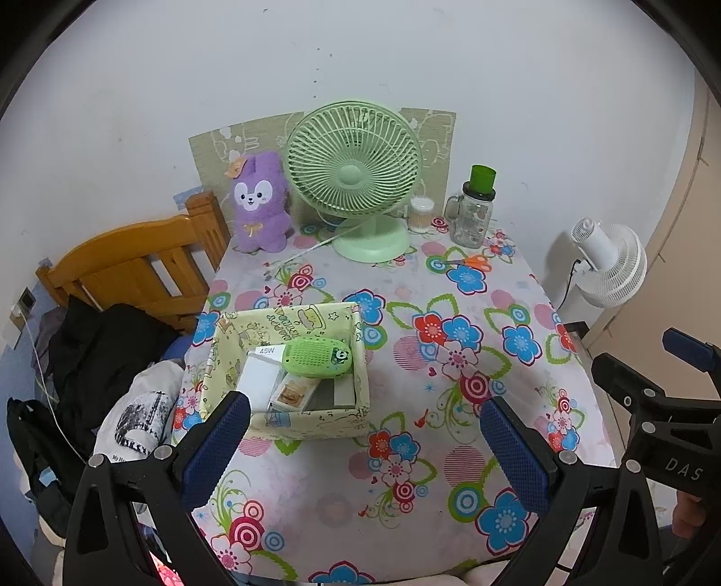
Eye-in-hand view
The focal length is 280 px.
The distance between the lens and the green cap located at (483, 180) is 46 centimetres.
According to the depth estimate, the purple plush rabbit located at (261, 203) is 51 centimetres from the camera.
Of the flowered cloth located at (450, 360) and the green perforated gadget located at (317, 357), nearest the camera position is the green perforated gadget.
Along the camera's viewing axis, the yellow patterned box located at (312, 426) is 28 centimetres out.
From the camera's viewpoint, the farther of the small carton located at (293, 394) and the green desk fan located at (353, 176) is the green desk fan.
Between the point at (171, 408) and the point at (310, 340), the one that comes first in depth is the point at (310, 340).
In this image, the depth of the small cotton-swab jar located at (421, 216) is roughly 59 centimetres.
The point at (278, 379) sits 34 centimetres from the camera.
